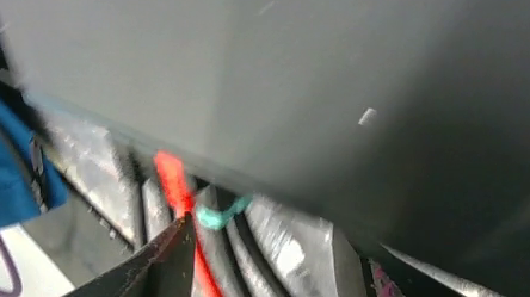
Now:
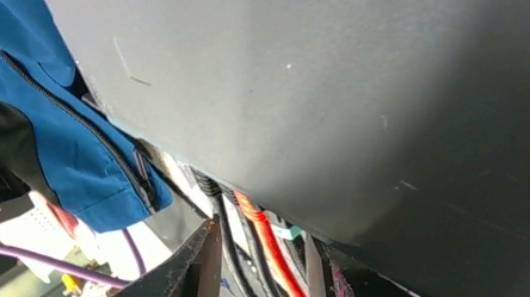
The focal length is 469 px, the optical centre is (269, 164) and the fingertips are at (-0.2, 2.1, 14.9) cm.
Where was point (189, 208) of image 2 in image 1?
[84, 209]
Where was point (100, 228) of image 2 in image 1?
out of view
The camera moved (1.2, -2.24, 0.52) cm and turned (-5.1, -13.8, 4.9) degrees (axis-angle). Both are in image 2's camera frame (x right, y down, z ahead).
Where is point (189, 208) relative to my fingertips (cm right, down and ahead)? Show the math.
Match in image 1: (84, 209)
Lens distortion: small
Corrected for the turn = (84, 209) rotated by (5.1, 13.8, -4.9) degrees = (208, 175)
Parallax in y = 175 − 208 = -33 px
Pixels from centre = 175 − 164 = 11 px
Depth = (focal length × move down − pixels from centre × move ahead) / parallax = (469 × (-2.24) − 11 × 0.52) / (-33) = (-1050.56 − 5.72) / (-33) = -1056.28 / (-33) = 32.0 cm
Right of the camera = (x − centre x) × depth / focal length = (189 − 269) × 32.0 / 469 = -5.5 cm
Down from the camera = (y − centre y) × depth / focal length = (208 − 164) × 32.0 / 469 = 3.0 cm
From the fingertips = (right, down, depth) − fingertips = (-5.5, 3.0, 32.0) − (-0.2, 2.1, 14.9) = (-5.3, 0.9, 17.1) cm
Would closing now pinch that exact spot? no
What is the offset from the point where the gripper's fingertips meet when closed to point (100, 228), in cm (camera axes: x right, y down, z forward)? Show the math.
Match in image 1: out of view, so can't triangulate
Depth by eye ≈ 35.0 cm
Right of the camera = (x − centre x) × depth / focal length = (100 − 269) × 35.0 / 469 = -12.6 cm
Down from the camera = (y − centre y) × depth / focal length = (228 − 164) × 35.0 / 469 = 4.8 cm
From the fingertips = (right, down, depth) − fingertips = (-12.6, 4.8, 35.0) − (-0.2, 2.1, 14.9) = (-12.4, 2.7, 20.1) cm
Would closing now pinch that exact spot? no
